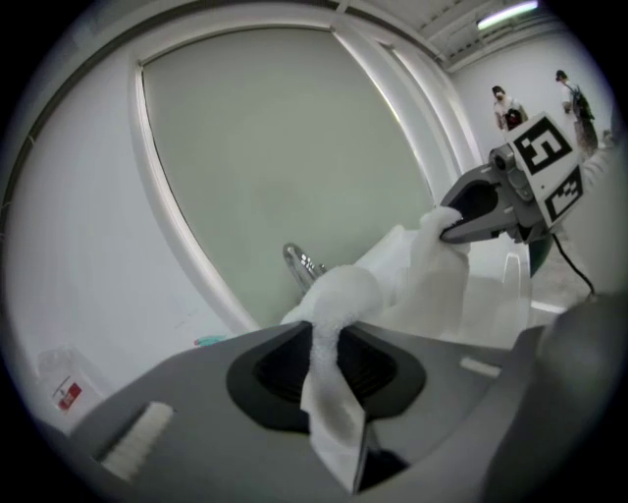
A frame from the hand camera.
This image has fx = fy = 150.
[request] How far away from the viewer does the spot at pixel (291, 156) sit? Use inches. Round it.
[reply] 21 in
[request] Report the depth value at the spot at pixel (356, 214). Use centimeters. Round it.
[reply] 68 cm
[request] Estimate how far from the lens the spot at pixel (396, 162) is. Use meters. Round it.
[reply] 0.79 m
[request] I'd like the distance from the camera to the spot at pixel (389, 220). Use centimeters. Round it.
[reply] 77 cm
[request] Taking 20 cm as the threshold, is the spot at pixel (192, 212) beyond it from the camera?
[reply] yep
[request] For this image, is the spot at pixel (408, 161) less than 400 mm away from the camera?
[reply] nope
